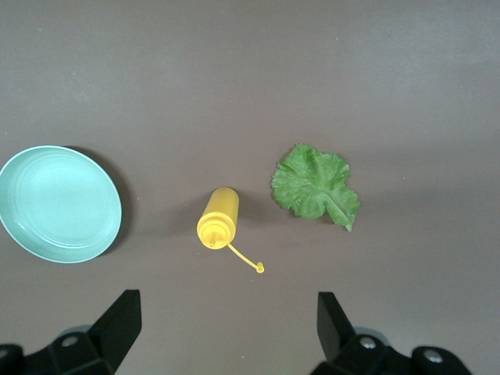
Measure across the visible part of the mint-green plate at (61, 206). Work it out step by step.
True size: about 19.3 cm
Edges: (60, 147), (60, 262)
Size in pixels = 262 - 147 = 115 px
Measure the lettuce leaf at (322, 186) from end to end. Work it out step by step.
True size: about 14.5 cm
Edges: (276, 170), (358, 199)
Size in pixels = sqrt((358 - 276)^2 + (199 - 170)^2) = 87 px
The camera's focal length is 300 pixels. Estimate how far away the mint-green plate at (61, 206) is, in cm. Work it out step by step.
Distance from the camera = focal length * true size / size in pixels = 300 * 19.3 / 115 = 50.3 cm
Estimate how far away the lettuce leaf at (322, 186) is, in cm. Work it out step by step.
Distance from the camera = focal length * true size / size in pixels = 300 * 14.5 / 87 = 50.0 cm
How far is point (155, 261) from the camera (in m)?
0.531
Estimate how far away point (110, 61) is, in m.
0.446
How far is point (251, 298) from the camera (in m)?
0.552
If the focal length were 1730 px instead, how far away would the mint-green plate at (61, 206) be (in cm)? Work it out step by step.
Distance from the camera = focal length * true size / size in pixels = 1730 * 19.3 / 115 = 290.3 cm
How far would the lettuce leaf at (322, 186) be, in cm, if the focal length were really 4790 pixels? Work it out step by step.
Distance from the camera = focal length * true size / size in pixels = 4790 * 14.5 / 87 = 798.3 cm
